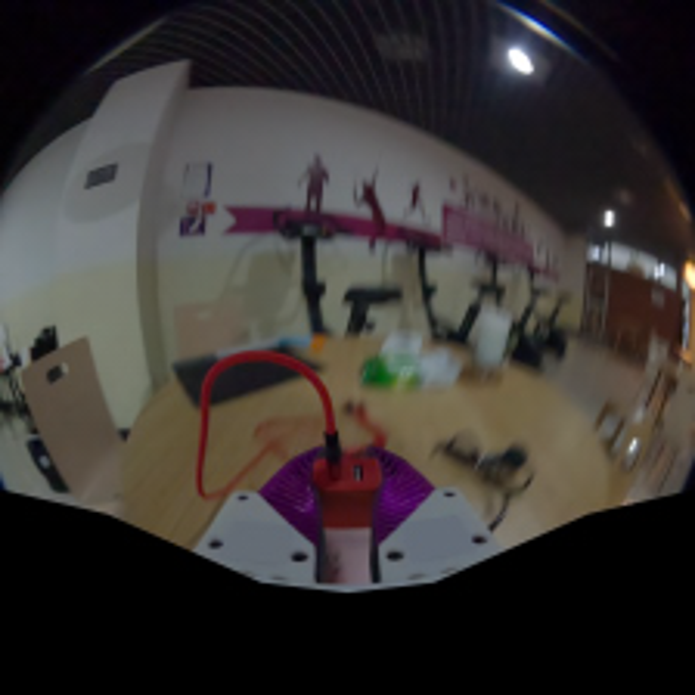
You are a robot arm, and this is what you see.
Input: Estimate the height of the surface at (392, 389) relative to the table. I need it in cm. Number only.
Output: 0.0
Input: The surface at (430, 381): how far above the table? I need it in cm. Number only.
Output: 1.7
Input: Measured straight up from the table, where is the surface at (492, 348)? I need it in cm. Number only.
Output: 7.7
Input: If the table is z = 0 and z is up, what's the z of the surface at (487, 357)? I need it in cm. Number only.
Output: 5.5
